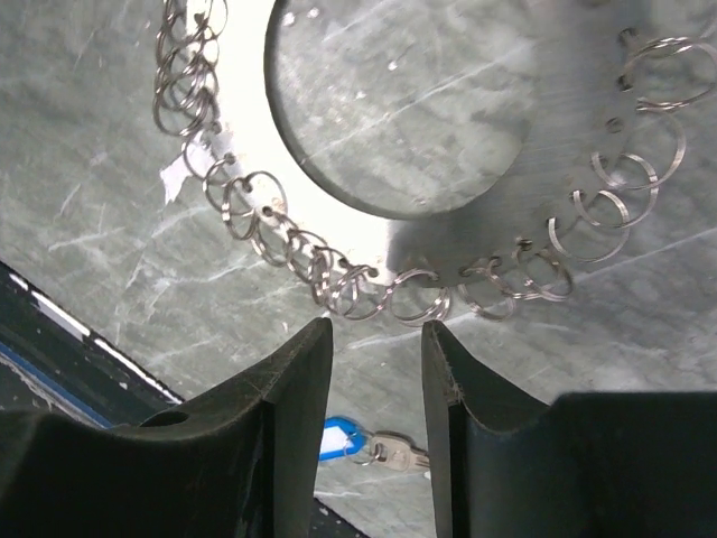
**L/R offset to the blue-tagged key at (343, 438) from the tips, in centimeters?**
Left by 1.9 cm.

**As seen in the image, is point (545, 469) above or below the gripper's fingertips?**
Below.

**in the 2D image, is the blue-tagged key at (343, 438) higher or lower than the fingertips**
Lower.

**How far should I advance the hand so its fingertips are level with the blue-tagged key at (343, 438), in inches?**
0.2 in.

